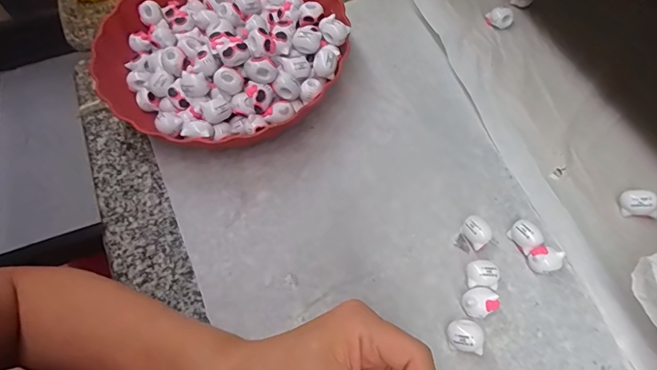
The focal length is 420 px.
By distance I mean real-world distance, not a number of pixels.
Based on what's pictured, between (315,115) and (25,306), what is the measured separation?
276mm

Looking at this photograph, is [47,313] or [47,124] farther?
[47,124]

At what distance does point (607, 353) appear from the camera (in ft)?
1.028

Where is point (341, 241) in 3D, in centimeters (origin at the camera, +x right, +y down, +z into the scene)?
(1.2, 4.9, 36.5)

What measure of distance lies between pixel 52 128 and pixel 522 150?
0.765m

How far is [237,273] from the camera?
1.175ft

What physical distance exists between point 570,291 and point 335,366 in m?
0.228

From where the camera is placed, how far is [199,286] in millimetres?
356

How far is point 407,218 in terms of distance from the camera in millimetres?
373

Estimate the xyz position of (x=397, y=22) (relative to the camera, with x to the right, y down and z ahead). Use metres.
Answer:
(0.079, -0.186, 0.475)

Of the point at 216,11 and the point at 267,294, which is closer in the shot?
the point at 267,294

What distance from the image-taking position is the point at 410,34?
461 millimetres

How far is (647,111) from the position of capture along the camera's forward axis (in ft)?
1.269

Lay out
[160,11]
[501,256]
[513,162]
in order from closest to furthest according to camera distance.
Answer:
[501,256] → [513,162] → [160,11]

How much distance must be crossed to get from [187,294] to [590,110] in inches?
15.61

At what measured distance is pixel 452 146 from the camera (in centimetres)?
40.2

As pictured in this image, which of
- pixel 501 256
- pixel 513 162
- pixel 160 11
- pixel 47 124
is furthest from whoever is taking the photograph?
pixel 47 124

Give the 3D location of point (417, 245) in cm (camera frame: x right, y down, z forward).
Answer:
(7.7, 5.1, 36.1)

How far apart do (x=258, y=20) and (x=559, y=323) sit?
37.4 centimetres

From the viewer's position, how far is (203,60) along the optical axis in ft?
1.260

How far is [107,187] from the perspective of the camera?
0.406m

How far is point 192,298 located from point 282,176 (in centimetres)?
12.8

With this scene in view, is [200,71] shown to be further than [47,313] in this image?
Yes
